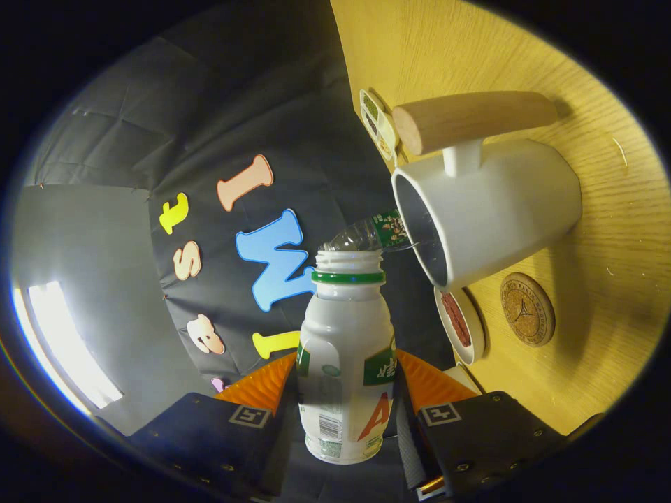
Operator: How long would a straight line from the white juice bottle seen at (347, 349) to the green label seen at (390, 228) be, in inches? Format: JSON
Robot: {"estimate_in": 10.9}
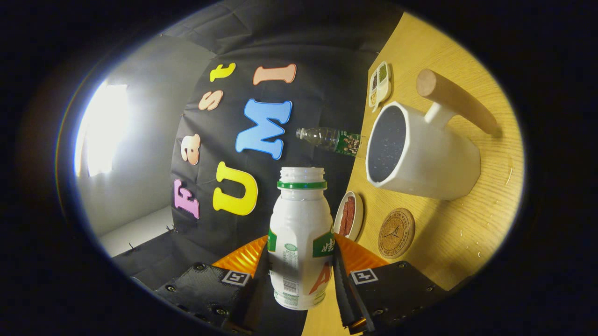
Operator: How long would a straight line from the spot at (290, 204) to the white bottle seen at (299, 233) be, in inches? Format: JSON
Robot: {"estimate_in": 0.9}
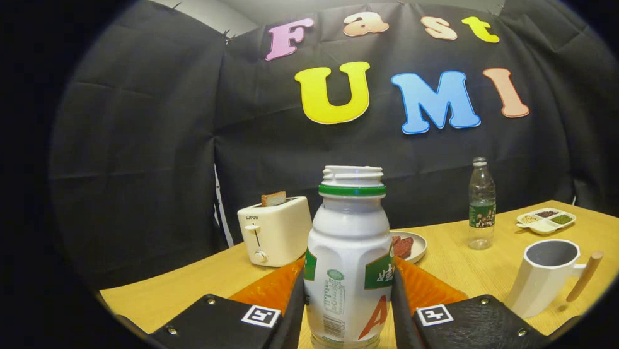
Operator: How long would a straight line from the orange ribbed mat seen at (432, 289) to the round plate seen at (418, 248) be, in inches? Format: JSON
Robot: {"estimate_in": 12.4}
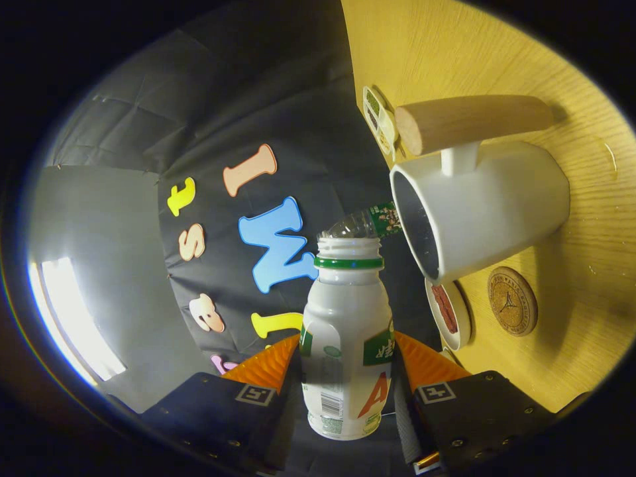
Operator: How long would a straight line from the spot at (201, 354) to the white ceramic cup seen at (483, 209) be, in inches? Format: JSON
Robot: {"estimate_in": 58.6}
